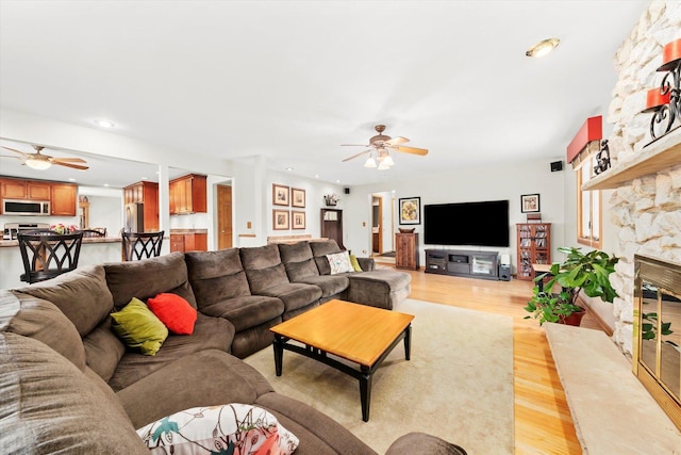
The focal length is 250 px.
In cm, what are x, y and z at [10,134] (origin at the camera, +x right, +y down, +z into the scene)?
(-347, -97, 268)

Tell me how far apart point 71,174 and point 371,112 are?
21.7 feet

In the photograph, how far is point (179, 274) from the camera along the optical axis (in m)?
2.29

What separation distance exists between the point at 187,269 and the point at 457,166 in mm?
5287

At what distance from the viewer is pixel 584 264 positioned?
85.5 inches

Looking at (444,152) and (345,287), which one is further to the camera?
(444,152)

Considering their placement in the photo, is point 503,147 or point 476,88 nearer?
point 476,88

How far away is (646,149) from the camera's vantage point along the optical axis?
1128 mm

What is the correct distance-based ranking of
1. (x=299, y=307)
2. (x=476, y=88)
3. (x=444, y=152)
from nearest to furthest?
(x=476, y=88) → (x=299, y=307) → (x=444, y=152)

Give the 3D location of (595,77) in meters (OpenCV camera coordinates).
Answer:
(2.21, -1.30, 2.21)

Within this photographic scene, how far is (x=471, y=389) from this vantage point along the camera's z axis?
1857 millimetres

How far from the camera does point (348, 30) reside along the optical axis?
1.65 metres

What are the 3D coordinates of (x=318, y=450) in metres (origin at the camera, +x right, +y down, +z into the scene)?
(-0.08, 0.77, 0.89)

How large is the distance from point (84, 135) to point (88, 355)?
10.6ft

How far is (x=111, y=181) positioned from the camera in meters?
6.33

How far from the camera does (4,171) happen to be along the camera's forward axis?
5.05m

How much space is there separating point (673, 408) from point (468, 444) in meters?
0.93

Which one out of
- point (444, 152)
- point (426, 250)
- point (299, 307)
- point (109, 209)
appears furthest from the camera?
point (109, 209)

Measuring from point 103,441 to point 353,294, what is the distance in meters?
3.34

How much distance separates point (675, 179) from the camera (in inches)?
50.1

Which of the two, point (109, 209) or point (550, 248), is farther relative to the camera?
point (109, 209)

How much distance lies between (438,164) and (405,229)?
195 cm

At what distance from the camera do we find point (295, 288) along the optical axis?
302 centimetres
